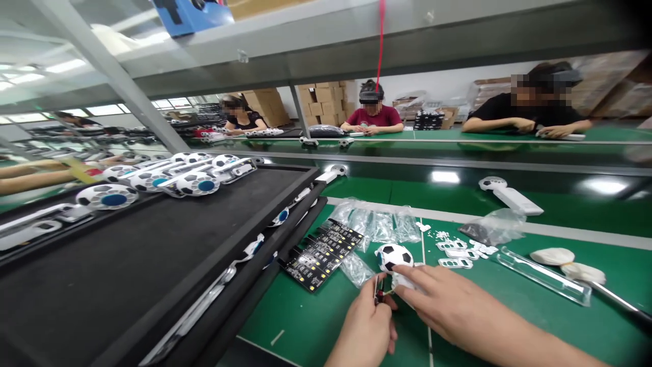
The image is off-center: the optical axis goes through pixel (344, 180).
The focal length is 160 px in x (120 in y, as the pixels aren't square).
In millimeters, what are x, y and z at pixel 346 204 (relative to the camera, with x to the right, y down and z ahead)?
(5, 90, 462)

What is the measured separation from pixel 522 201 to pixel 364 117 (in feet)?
4.458

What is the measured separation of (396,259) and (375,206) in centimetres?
19.9

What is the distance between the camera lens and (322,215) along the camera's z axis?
0.461 metres

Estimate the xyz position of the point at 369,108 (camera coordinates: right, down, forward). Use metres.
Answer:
(0.200, -0.760, 1.278)

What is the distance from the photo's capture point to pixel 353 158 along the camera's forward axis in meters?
1.467

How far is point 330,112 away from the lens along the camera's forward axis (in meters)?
4.435

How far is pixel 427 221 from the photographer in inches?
16.10

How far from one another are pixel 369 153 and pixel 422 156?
0.544 m

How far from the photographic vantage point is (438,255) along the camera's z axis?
0.327m

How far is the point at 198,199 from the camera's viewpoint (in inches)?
13.02

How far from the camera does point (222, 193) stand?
0.344 metres

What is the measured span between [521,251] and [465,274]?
167 millimetres

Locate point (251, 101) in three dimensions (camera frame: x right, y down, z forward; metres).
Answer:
(-2.873, -3.271, 4.990)

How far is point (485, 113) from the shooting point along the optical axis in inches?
45.62

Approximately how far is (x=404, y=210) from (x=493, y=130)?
1.256 metres

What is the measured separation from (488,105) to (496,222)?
1336 mm

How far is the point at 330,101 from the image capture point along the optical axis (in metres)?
4.387
